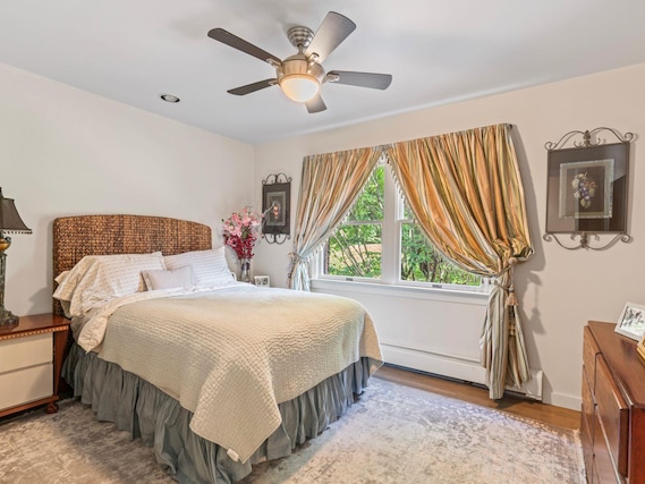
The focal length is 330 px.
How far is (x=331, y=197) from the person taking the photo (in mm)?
3733

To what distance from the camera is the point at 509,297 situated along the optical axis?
2.61 meters

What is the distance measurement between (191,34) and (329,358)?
2245 mm

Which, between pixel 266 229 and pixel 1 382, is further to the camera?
pixel 266 229

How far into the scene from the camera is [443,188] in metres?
3.00

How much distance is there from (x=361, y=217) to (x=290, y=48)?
1.92 meters

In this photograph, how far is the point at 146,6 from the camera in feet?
6.10

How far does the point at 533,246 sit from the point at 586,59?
53.7 inches

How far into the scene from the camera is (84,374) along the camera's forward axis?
2.59 meters

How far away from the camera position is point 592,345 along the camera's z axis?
5.67 feet

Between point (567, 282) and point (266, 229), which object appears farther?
point (266, 229)

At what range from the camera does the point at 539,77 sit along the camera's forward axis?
8.21 ft

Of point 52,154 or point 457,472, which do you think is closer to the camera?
point 457,472

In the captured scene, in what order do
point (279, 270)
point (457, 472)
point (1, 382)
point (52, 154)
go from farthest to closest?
point (279, 270) → point (52, 154) → point (1, 382) → point (457, 472)

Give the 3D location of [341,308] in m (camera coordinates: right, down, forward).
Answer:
(0.14, 0.49, 2.42)

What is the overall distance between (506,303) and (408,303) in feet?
3.05

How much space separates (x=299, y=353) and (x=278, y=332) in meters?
0.20

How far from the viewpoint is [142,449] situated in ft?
6.78

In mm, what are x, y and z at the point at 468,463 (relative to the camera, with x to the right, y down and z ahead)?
(856, 1291, 1913)

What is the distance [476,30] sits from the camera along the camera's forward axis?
196cm

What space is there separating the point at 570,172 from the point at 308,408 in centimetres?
259

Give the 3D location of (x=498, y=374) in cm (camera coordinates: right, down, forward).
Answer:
(139, 105, 258)

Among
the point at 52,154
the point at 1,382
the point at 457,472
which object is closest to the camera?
the point at 457,472
